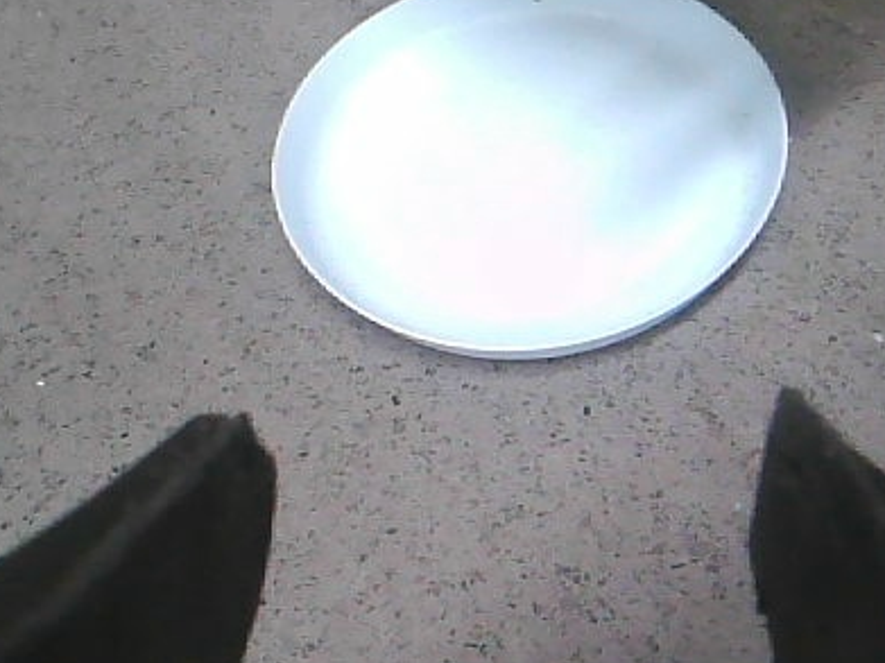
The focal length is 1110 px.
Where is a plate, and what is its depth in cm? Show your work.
Location: (535, 157)
Endpoints: (272, 161), (784, 161)
Size in pixels = 784 - 272 = 512 px
Real size ≈ 18.3 cm
Depth = focal length × real size / size in pixels = 1110 × 18.3 / 512 = 39.7 cm
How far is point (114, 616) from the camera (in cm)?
8.4
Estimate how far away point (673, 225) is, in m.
0.386
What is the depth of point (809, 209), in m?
0.388
